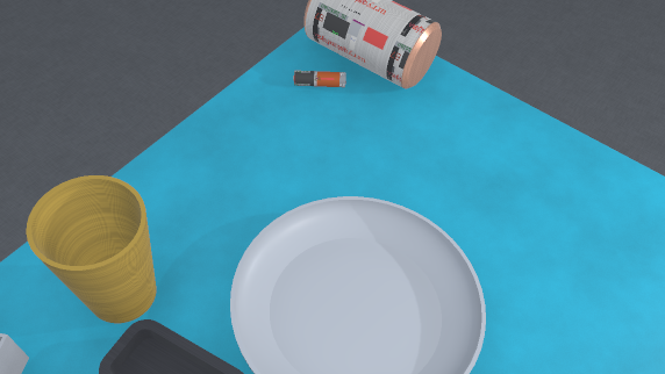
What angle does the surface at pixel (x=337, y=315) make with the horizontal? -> 0°.
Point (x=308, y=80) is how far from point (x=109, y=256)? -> 25.5 centimeters.
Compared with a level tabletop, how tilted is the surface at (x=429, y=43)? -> 89°.
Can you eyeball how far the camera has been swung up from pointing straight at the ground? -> 38°.
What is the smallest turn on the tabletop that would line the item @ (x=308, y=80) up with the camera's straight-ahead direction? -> 85°.
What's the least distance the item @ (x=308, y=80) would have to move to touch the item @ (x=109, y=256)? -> 23.3 centimeters.
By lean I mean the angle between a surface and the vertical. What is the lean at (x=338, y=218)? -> 60°.
